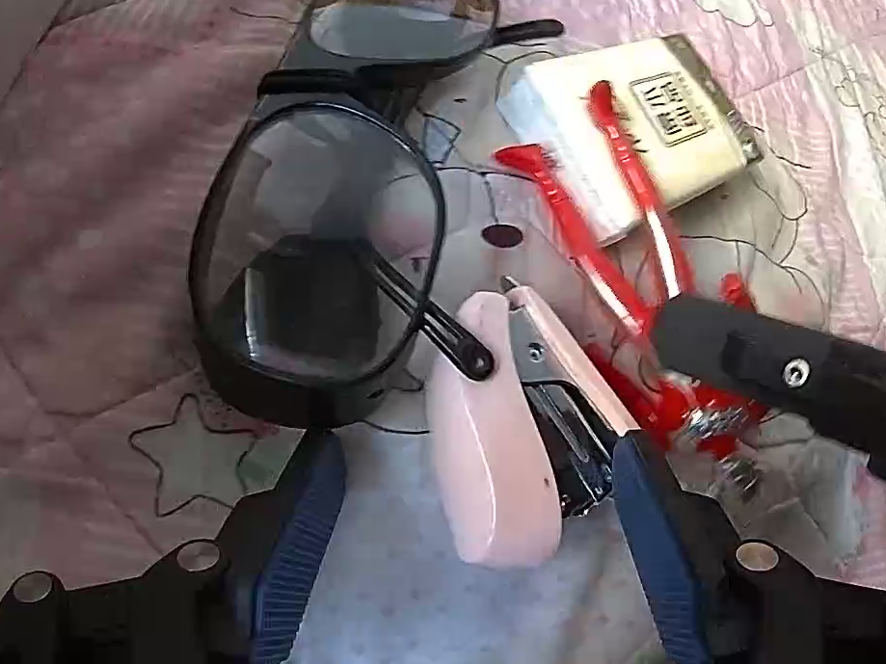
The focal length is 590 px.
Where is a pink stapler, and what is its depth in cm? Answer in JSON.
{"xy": [520, 444], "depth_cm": 11.8}
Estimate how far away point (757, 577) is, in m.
0.07
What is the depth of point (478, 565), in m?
0.12
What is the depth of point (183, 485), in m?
0.11
